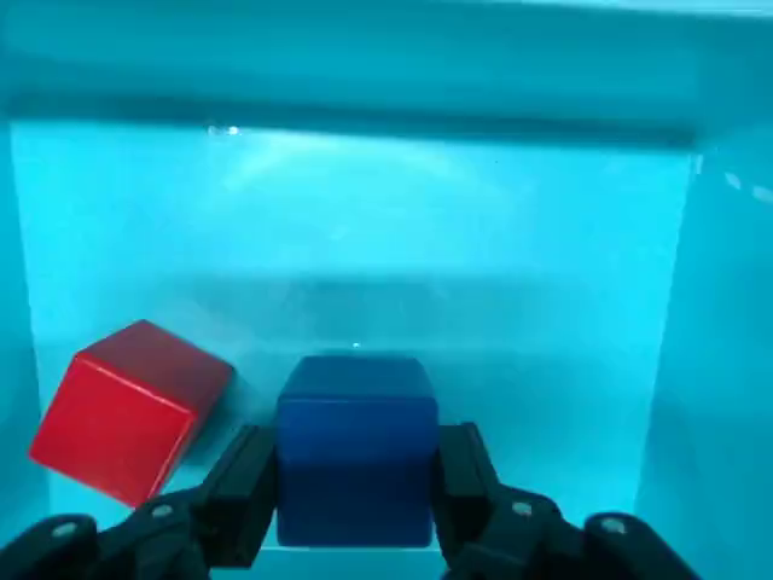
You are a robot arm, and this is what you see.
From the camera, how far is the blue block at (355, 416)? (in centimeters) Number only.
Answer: 12.7
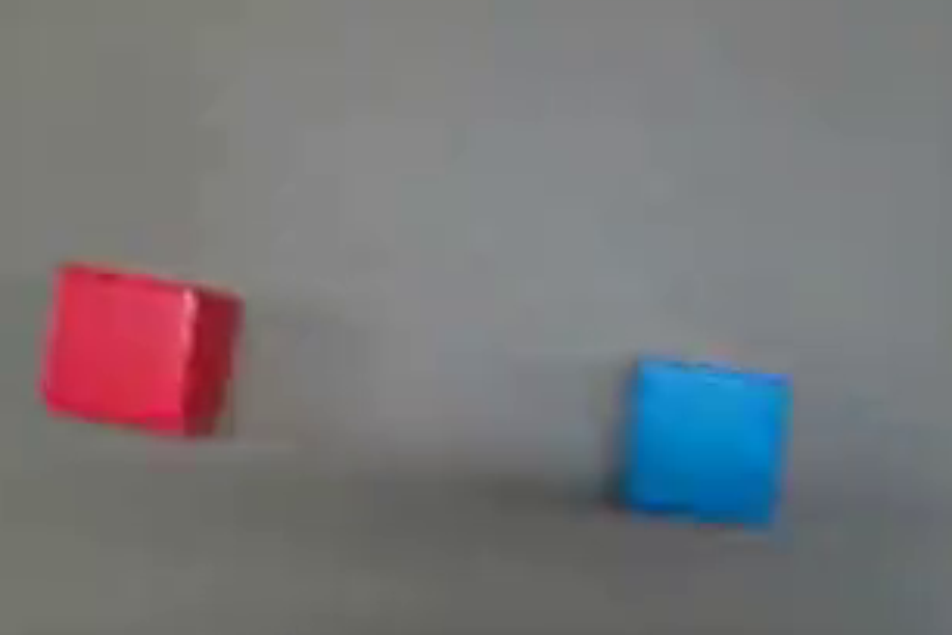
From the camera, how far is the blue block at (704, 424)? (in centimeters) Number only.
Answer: 39.0
